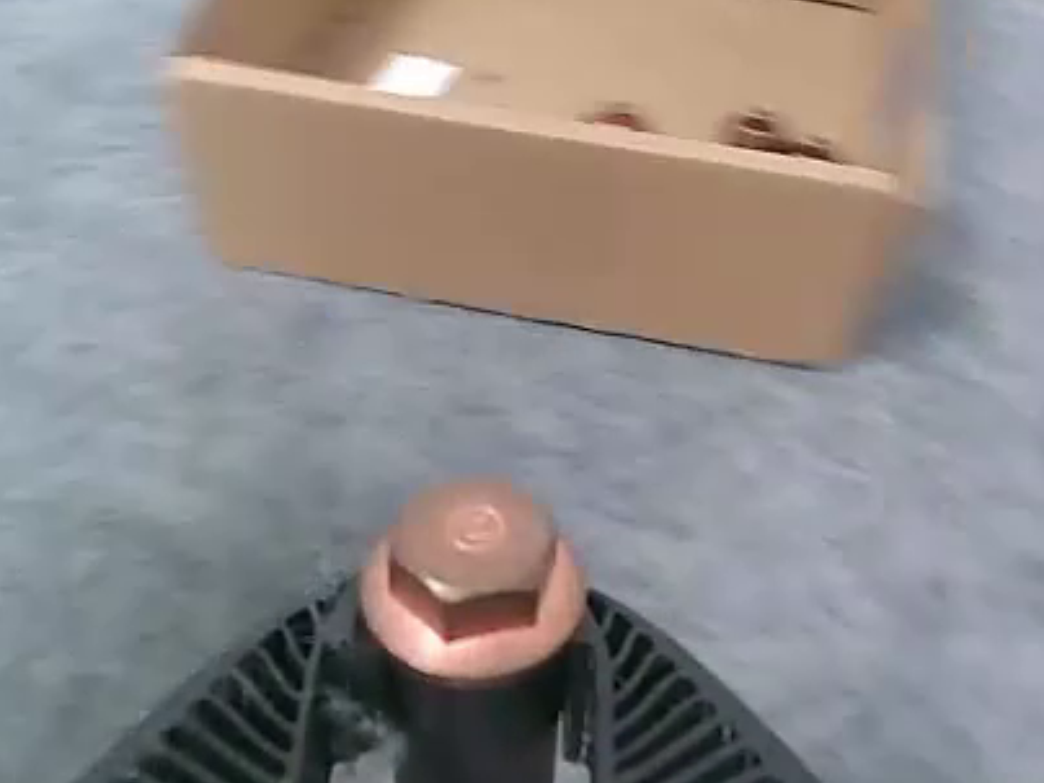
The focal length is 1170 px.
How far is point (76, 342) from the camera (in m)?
0.319
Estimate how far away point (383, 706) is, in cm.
12.0
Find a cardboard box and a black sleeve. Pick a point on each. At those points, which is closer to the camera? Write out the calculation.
Cardboard box: at (538, 231), depth ≈ 30.3 cm
Black sleeve: at (474, 773), depth ≈ 12.4 cm
Compare the depths: 12.4 < 30.3
Closer to the camera: black sleeve
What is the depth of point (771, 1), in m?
0.429
